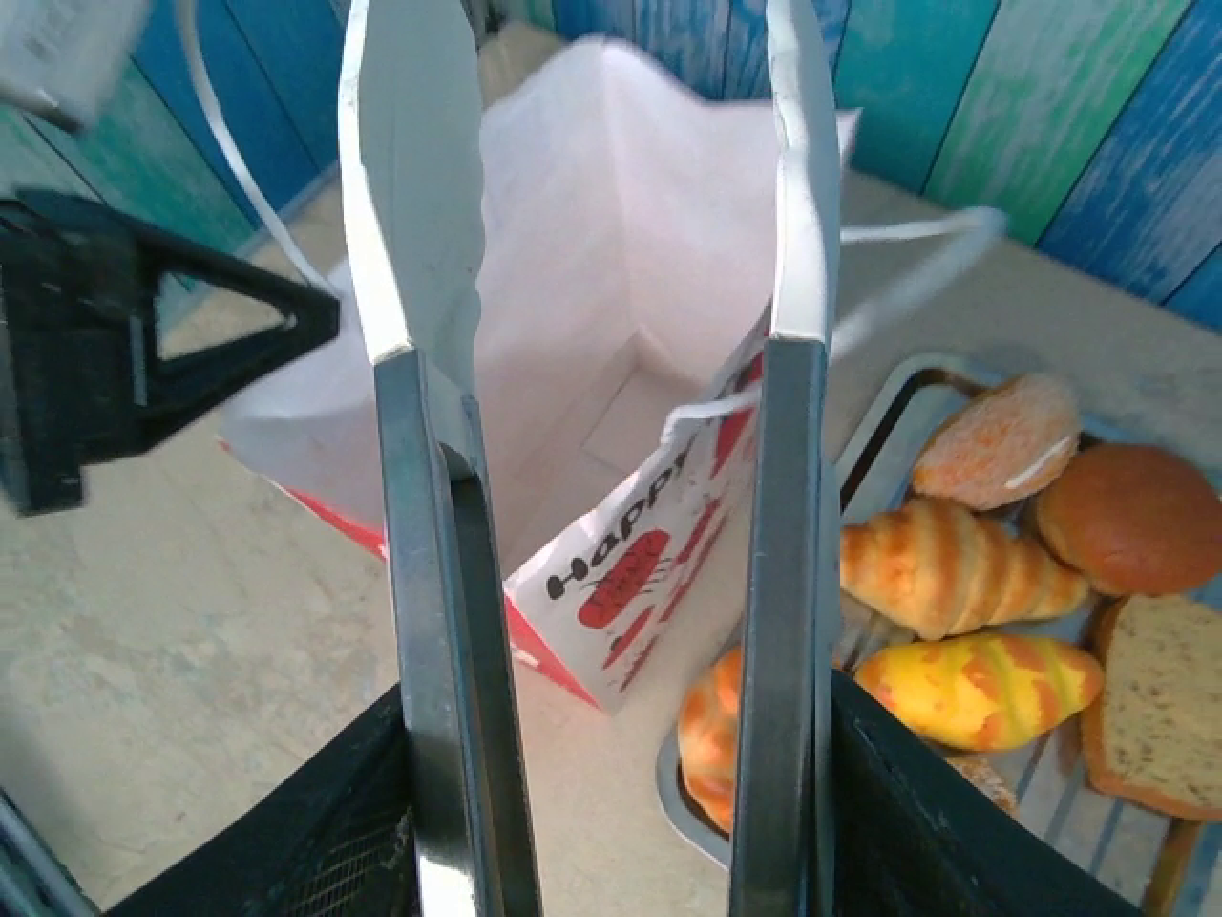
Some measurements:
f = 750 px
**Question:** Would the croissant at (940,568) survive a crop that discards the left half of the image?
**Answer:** yes

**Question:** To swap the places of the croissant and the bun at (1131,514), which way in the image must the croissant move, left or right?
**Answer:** right

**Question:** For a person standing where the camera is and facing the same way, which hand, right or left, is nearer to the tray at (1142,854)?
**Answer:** right

